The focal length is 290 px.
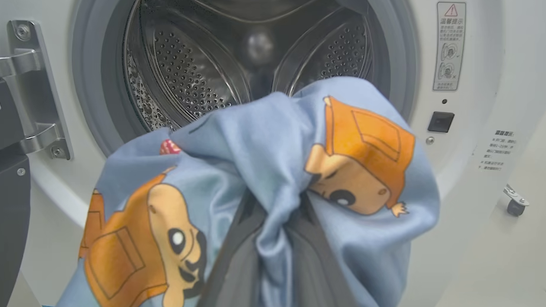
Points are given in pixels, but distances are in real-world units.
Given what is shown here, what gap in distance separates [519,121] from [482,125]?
0.034m

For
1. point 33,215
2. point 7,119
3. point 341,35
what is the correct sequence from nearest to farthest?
point 7,119 < point 33,215 < point 341,35

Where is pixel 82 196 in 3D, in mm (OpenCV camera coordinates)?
(-216, 49, 326)

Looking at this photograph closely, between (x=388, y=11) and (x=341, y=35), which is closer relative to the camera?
(x=388, y=11)

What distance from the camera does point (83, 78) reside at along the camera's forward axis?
26.1cm

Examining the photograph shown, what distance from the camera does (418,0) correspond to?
0.230 meters

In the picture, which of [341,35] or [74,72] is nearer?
[74,72]

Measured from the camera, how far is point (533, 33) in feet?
0.747

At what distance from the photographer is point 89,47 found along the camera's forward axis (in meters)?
0.247

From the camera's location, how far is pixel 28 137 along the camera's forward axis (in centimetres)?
25.8

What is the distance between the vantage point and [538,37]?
0.229 m

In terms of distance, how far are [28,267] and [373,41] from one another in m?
0.491

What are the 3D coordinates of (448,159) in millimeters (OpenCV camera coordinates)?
(173, 6, 288)

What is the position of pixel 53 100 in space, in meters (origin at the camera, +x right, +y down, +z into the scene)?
(-0.207, -0.050, 0.266)

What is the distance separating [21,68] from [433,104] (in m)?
0.367

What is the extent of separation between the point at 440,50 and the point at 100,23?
0.951 feet

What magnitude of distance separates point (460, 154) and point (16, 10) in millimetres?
417

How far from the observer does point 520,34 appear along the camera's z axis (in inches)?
9.02

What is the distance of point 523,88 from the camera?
0.249 meters

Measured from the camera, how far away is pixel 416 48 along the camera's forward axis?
9.78 inches

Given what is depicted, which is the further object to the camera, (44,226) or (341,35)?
(341,35)

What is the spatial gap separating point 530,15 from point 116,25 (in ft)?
1.130

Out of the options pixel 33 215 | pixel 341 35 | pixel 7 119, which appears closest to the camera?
pixel 7 119
